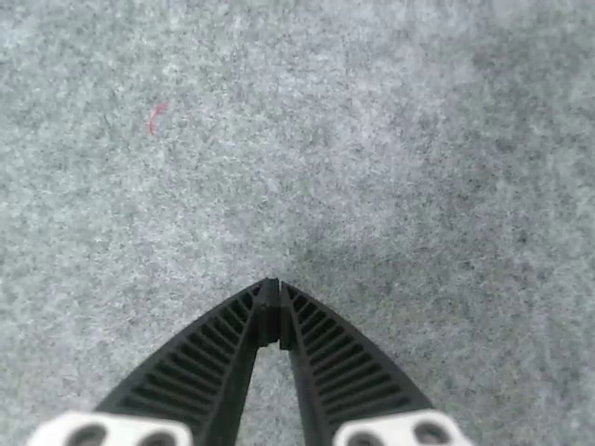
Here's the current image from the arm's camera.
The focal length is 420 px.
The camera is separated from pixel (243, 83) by 14.4cm.
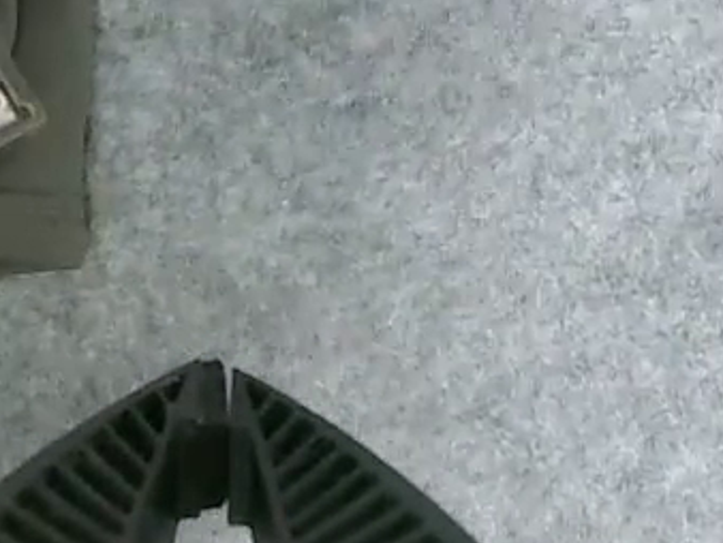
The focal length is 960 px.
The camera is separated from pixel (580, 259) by 28.2cm.
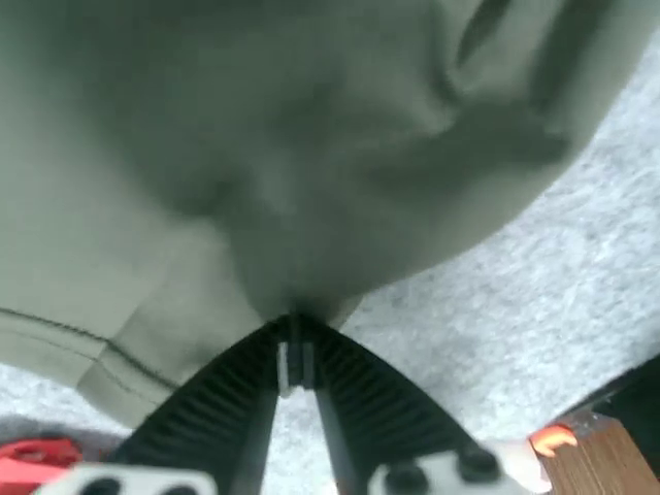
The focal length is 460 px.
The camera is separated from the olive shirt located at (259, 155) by 11.1cm.
